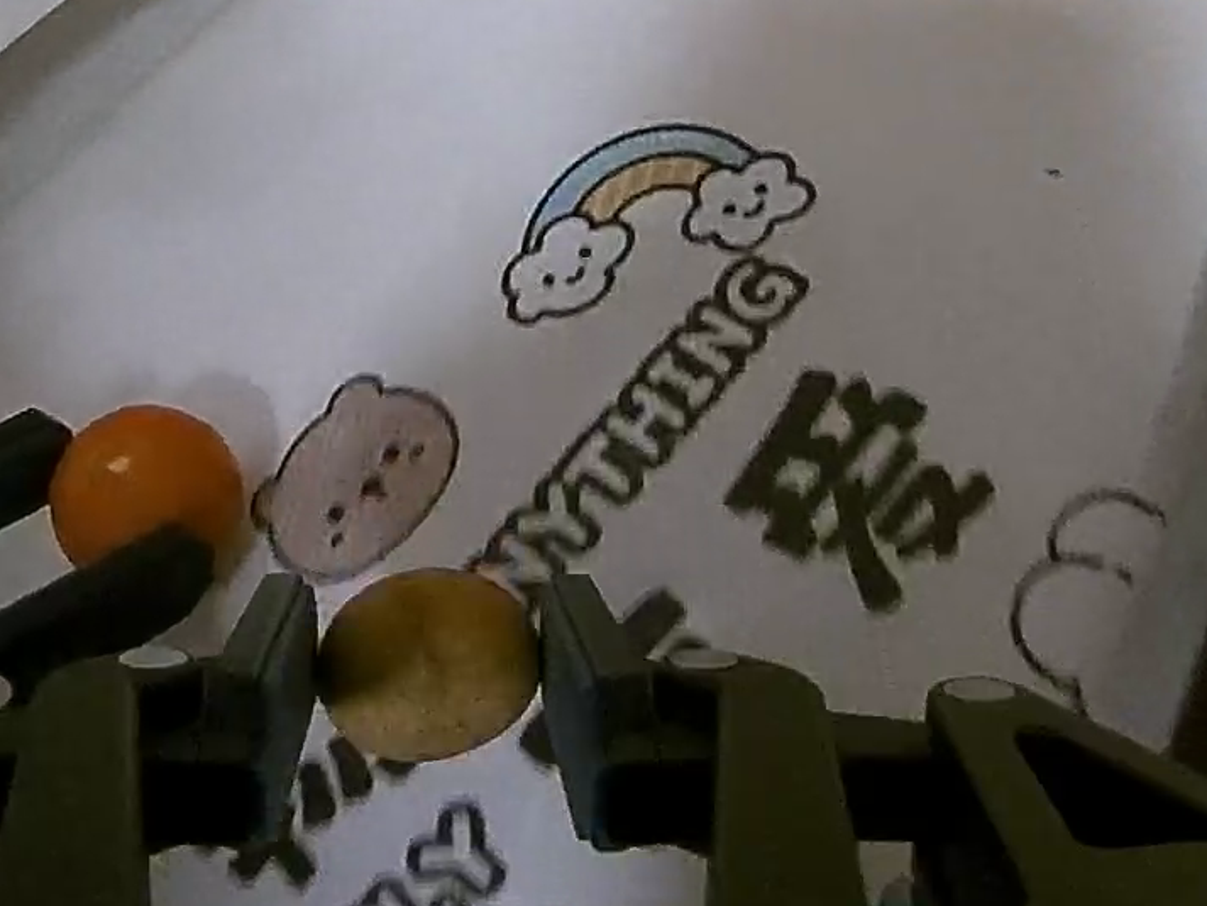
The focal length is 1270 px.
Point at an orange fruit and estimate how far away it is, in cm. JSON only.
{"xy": [136, 471], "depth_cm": 20.1}
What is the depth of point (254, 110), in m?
0.284
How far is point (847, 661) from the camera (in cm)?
16.9
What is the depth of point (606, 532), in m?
0.196
